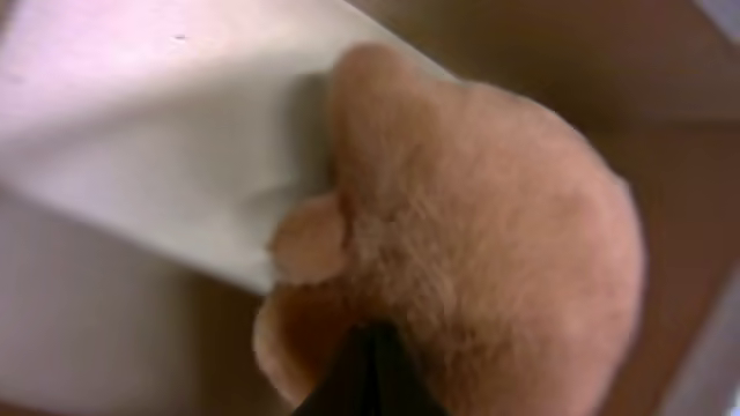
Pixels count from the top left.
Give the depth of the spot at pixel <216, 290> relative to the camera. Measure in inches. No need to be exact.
~6 in
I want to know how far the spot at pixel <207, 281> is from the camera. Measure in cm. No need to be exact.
~14 cm
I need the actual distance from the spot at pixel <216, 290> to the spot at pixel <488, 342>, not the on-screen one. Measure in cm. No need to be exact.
~10 cm
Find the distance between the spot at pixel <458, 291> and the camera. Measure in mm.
~91 mm
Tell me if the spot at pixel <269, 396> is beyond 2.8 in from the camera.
yes
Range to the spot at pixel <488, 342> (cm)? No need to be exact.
~9 cm
